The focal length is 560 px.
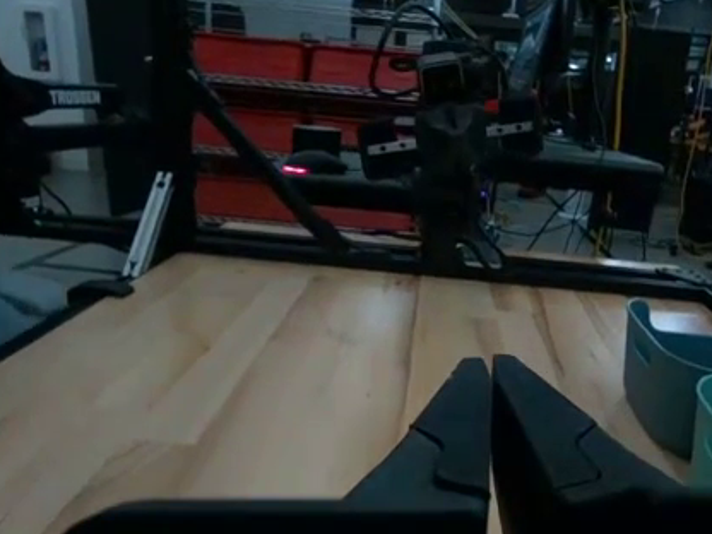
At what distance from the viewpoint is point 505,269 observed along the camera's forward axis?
75.1 centimetres

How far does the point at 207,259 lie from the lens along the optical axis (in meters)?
0.776

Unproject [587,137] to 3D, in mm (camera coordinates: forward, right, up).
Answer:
(1210, 521, 291)

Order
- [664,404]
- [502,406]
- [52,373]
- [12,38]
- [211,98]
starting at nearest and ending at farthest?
[502,406] < [664,404] < [52,373] < [211,98] < [12,38]

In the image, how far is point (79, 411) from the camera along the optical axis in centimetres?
42.4

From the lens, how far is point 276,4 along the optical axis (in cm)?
441.5

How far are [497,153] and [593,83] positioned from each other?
765 mm

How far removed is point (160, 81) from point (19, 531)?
0.563 meters

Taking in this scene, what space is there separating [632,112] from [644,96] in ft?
0.391

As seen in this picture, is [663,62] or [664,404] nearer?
[664,404]

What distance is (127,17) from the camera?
341.6cm

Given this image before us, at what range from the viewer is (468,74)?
1.889ft

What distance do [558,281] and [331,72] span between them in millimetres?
2164

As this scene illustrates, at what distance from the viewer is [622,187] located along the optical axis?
1030 mm

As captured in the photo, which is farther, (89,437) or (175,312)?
(175,312)

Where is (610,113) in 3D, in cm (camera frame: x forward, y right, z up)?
(127.1, 60.3, 36.4)

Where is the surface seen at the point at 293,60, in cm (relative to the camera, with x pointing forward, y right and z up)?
(268.7, -28.2, 96.2)

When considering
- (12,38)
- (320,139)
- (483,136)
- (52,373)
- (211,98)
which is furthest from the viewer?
(12,38)

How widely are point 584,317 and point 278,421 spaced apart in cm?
40.3

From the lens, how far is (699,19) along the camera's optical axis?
4729 millimetres

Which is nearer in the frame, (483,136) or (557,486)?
(557,486)

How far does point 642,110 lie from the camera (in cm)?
334.0

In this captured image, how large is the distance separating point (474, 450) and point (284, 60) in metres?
2.825
